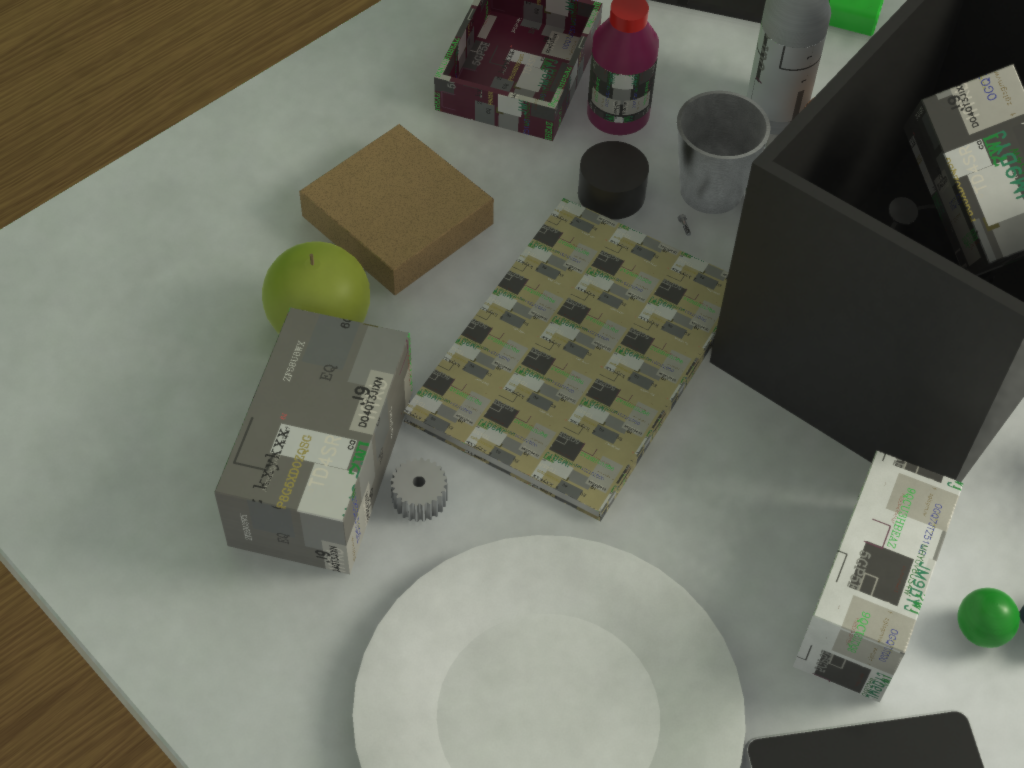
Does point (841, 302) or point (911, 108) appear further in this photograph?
point (911, 108)

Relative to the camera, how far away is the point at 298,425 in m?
1.08

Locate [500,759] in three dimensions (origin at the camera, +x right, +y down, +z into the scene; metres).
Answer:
(-0.007, 0.239, 1.028)

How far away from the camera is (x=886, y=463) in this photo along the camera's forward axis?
1.08 m

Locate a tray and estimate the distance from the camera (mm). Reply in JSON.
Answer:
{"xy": [517, 63], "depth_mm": 1384}

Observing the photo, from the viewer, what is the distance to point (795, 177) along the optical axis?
102.6 cm

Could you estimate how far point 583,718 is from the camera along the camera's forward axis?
3.428 feet

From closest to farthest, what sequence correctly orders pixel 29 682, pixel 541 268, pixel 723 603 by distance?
pixel 723 603 < pixel 541 268 < pixel 29 682

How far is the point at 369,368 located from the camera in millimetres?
1113

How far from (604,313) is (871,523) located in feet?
0.91

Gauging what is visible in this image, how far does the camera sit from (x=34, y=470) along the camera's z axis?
45.11 inches

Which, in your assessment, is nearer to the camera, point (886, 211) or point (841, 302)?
point (841, 302)

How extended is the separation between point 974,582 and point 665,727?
0.806 feet

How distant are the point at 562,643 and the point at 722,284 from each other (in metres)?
0.32

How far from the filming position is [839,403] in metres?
1.14

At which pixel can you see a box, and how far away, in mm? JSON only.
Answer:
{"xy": [316, 441], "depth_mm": 1078}

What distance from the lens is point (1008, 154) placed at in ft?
3.49

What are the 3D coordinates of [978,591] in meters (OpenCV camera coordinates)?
(0.309, 0.137, 1.071)

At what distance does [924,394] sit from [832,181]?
7.62 inches
